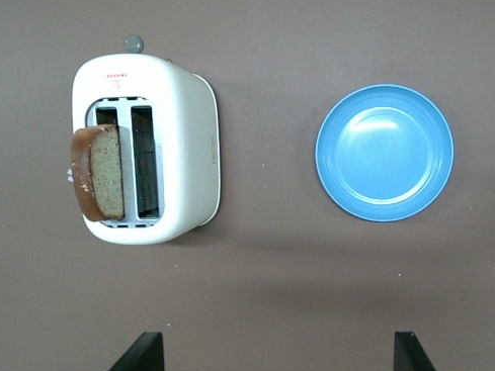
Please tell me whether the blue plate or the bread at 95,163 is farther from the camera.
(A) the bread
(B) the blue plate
(B)
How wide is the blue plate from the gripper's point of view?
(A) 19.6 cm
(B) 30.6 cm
(A)
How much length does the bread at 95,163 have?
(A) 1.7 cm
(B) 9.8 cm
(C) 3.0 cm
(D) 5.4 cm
(B)
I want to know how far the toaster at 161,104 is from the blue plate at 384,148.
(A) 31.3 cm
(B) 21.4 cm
(A)
